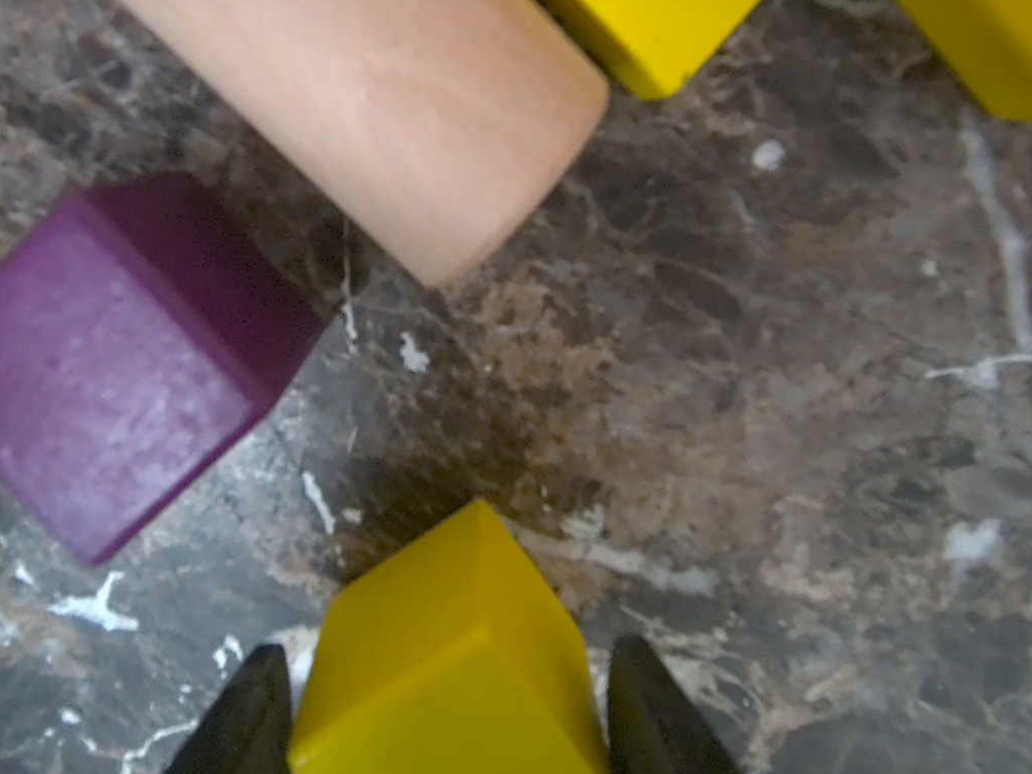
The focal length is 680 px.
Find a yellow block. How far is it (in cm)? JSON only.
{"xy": [447, 747], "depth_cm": 8.1}
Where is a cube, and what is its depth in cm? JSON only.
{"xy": [131, 338], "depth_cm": 7.0}
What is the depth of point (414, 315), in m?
0.10
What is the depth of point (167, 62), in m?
0.09
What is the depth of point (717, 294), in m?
0.10
